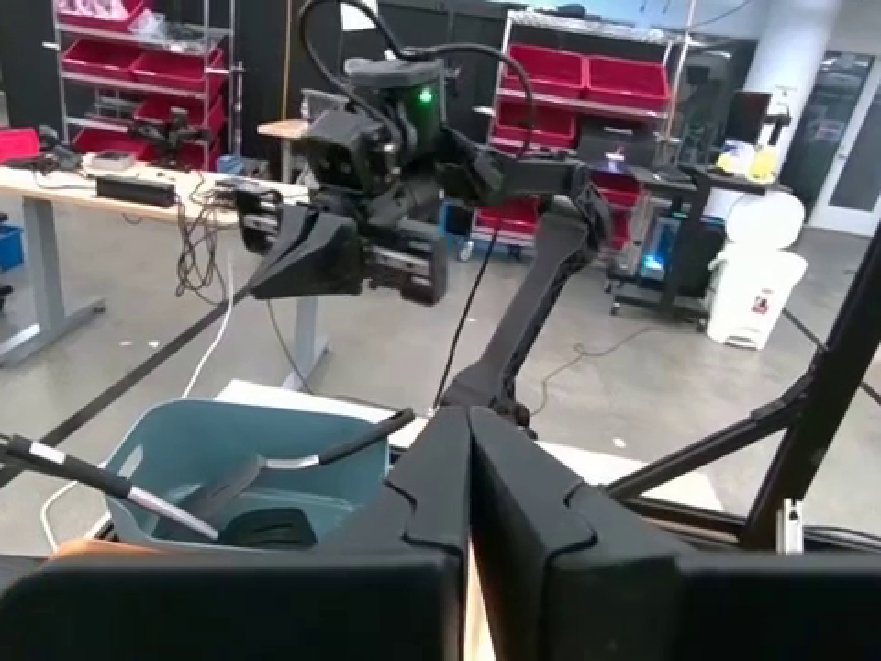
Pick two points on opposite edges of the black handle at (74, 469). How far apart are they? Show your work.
Actual span ≈ 11.0 cm
Opposite edges: (5, 444), (132, 490)
Span in the image = √((132 − 5)² + (490 − 444)²) = 135 px
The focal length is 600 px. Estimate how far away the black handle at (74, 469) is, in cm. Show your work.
Distance = focal length × actual span / span in the image = 600 × 11.0 / 135 = 48.9 cm
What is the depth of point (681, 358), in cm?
343.8
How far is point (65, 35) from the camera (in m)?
4.53
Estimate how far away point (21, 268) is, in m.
3.26
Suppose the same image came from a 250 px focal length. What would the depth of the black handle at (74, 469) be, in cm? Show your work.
Distance = focal length × actual span / span in the image = 250 × 11.0 / 135 = 20.4 cm
